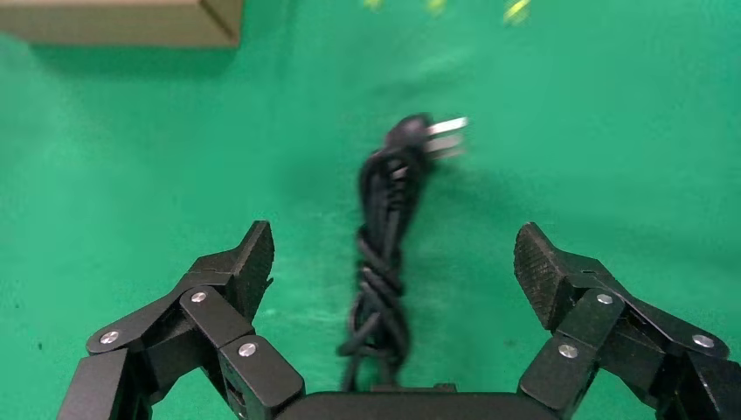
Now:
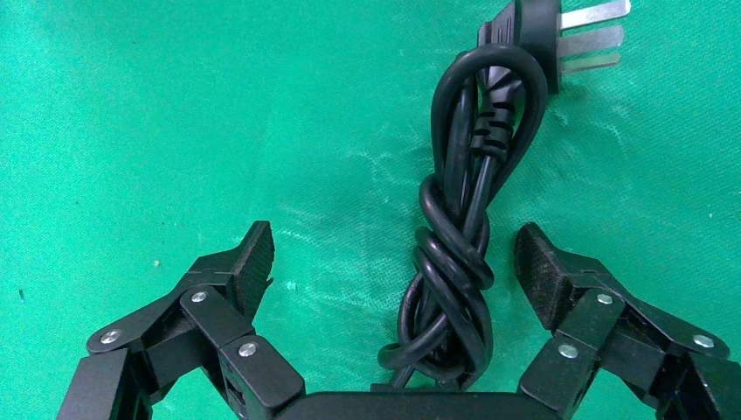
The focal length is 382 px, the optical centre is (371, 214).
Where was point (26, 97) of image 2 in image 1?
[57, 183]
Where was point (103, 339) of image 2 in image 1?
on the gripper
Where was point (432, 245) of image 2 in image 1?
[367, 271]
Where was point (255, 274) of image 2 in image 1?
on the gripper
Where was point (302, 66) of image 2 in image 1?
[275, 157]
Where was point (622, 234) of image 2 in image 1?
[488, 256]
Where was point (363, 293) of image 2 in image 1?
[324, 312]
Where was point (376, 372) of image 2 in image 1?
[336, 371]
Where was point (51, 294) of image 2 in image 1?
[67, 340]
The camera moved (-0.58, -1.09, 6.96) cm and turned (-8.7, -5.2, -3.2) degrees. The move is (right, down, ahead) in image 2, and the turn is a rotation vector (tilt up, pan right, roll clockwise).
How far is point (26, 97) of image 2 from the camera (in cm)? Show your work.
In image 1: (57, 183)
Lens distortion: small
Without the rotation = (57, 183) rotated by (8.7, 5.2, 3.2) degrees = (108, 111)
Shift in x = 108 - 26 = 82 px
Pixels from centre = 108 - 371 = -263 px
Depth = (focal length * move right - pixels from centre * move ahead) / shift = (382 * (-0.58) - (-263) * 6.96) / 82 = (-221.56 - (-1830.48)) / 82 = 1608.92 / 82 = 19.6 cm
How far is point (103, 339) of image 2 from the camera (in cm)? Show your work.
In image 1: it moves with the camera, so can't triangulate
Depth: about 9.2 cm
